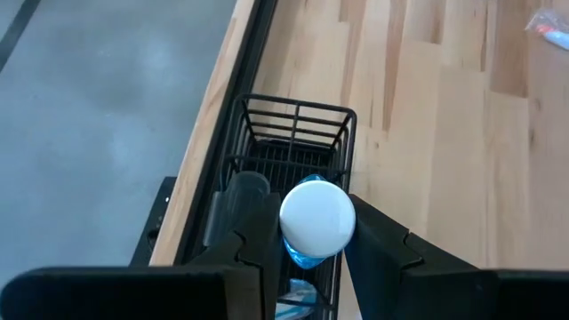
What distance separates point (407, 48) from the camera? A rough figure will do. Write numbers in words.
Thirty-one centimetres
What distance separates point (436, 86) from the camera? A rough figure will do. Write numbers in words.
Twenty-nine centimetres
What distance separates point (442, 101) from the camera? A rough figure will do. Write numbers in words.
Twenty-nine centimetres
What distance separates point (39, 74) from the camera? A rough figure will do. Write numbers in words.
One hundred twenty-five centimetres
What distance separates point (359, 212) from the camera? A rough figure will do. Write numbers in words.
Nine centimetres
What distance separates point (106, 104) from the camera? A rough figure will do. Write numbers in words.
One hundred twenty-one centimetres
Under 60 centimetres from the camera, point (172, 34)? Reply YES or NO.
NO
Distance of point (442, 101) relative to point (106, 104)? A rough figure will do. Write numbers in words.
One hundred thirty-two centimetres
